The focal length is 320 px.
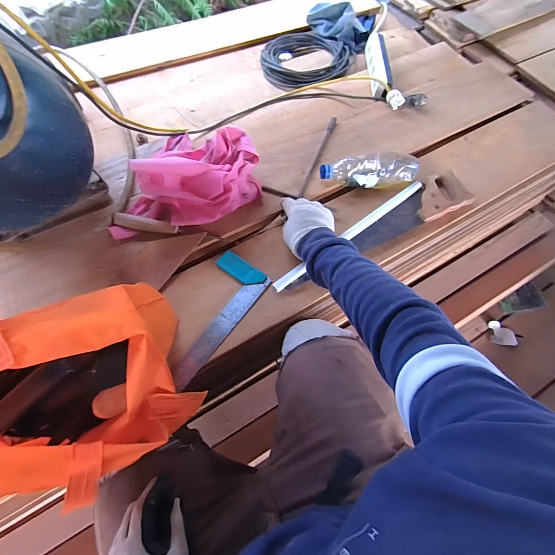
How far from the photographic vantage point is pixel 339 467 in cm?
44.3

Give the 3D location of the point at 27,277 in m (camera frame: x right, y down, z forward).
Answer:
(-0.480, -0.002, 0.602)

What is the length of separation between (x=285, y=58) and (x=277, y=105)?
0.860 feet

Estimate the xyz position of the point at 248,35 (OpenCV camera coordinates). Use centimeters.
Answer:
(-10.8, -90.3, 113.5)

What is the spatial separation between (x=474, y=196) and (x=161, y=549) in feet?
2.745

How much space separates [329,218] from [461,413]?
418 millimetres

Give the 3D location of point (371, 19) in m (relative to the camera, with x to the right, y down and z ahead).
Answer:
(0.367, -1.006, 1.186)

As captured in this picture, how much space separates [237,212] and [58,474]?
514 mm

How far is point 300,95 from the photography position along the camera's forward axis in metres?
0.930

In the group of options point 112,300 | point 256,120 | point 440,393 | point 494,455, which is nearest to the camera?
point 494,455

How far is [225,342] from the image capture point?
22.57 inches

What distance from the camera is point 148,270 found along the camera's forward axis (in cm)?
61.2

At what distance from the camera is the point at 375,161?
0.702 metres

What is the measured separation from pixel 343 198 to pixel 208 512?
2.091ft

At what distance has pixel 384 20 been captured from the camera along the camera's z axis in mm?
1220

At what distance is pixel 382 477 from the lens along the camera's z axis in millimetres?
297

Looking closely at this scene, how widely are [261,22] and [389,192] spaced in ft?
3.306

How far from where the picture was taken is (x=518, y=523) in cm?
18.0

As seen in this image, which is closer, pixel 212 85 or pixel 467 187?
pixel 467 187

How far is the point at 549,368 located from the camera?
36.19 inches

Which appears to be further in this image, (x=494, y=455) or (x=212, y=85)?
(x=212, y=85)

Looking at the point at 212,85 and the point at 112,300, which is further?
the point at 212,85

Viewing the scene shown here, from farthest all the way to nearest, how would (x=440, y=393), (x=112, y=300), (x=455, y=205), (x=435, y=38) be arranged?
1. (x=435, y=38)
2. (x=455, y=205)
3. (x=112, y=300)
4. (x=440, y=393)
